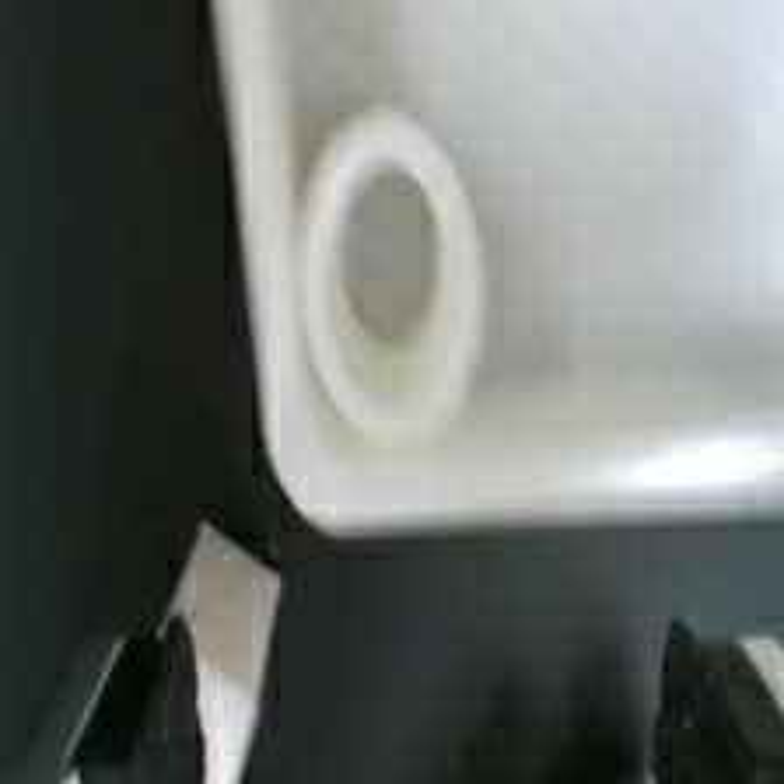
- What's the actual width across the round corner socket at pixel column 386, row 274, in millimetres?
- The round corner socket at pixel column 386, row 274: about 37 millimetres.
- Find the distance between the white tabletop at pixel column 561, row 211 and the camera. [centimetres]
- The camera is 13.2 centimetres from the white tabletop at pixel column 561, row 211.
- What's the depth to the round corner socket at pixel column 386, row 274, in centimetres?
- It's roughly 13.2 centimetres from the lens.
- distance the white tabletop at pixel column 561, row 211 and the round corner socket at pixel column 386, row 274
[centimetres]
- Around 4.2 centimetres, point to point.
